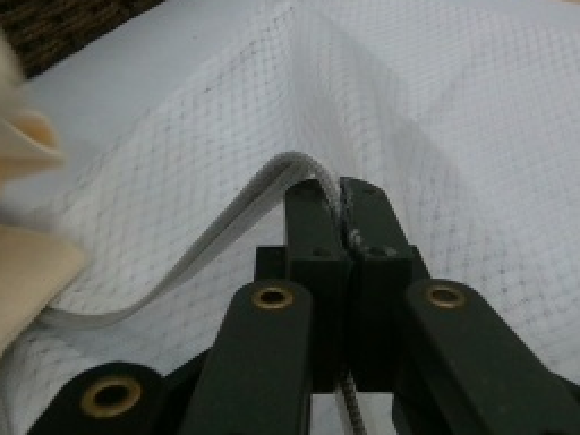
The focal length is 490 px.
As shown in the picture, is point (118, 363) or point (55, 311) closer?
point (118, 363)

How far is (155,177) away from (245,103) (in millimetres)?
62

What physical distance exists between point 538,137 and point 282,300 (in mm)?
186

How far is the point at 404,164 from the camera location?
205mm

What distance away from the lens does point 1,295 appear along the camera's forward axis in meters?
0.167

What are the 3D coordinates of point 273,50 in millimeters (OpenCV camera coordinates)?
(-9, -93, 273)

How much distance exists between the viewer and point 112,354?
0.156 meters

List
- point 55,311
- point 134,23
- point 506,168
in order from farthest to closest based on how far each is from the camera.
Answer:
1. point 134,23
2. point 506,168
3. point 55,311

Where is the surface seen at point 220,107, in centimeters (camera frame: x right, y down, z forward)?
(-3.4, -5.4, 24.3)

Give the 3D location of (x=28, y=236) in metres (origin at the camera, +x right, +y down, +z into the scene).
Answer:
(-0.098, 0.007, 0.187)

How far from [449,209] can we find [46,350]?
0.489ft

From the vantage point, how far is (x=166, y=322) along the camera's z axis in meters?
0.163

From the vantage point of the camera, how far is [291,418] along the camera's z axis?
52 millimetres

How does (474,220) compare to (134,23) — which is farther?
(134,23)

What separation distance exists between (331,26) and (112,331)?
217 millimetres

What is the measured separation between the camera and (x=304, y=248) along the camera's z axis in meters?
0.082

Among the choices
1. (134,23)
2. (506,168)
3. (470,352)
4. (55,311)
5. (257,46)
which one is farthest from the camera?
(134,23)

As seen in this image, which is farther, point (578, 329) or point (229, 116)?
point (229, 116)

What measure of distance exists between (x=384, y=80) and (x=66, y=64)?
0.604ft

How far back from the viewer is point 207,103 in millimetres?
247

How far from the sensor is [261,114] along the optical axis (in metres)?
0.236

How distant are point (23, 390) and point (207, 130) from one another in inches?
5.14

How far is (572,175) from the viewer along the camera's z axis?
0.647 feet
